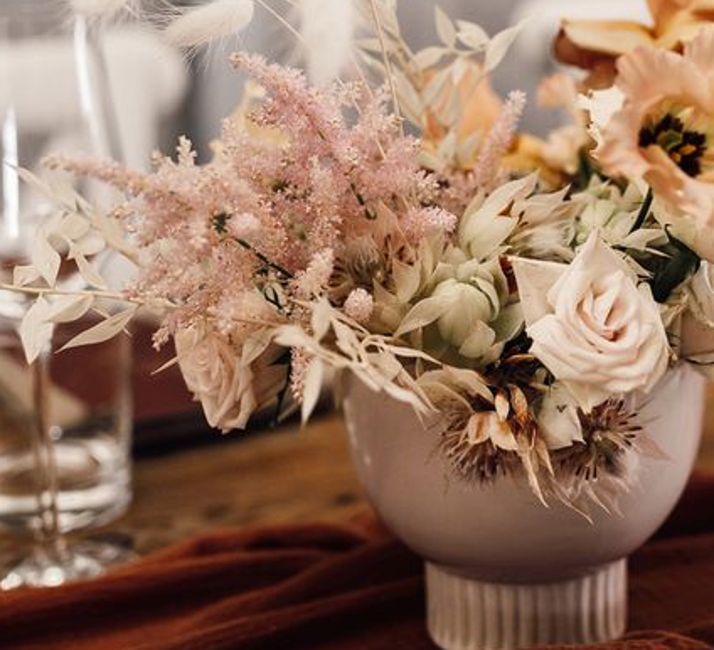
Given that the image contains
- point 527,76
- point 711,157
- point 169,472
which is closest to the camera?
point 711,157

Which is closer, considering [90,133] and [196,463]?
[90,133]

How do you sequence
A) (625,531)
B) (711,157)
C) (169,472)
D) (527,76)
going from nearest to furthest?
(711,157)
(625,531)
(169,472)
(527,76)

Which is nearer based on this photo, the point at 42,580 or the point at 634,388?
the point at 634,388

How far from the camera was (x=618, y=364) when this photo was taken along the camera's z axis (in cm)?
65

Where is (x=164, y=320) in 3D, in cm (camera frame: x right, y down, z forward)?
(-9, 0, 72)

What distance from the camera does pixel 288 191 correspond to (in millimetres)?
717

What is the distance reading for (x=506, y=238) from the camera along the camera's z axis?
0.72 meters

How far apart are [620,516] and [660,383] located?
71 mm

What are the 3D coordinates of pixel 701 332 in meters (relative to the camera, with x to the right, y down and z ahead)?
(0.16, 0.00, 0.72)

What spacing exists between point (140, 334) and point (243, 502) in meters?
0.32

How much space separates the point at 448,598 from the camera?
2.69 feet

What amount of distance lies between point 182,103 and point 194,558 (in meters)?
1.61

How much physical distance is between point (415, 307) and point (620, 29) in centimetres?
25

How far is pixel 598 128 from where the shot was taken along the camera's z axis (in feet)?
2.23

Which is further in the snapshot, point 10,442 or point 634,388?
point 10,442

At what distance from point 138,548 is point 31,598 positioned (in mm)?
160

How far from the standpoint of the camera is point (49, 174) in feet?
2.81

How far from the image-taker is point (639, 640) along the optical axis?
773mm

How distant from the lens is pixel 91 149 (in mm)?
966

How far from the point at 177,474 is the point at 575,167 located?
427mm

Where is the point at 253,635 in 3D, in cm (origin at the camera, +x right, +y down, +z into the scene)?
(-6, 17, 83)

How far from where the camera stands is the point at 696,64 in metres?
0.62
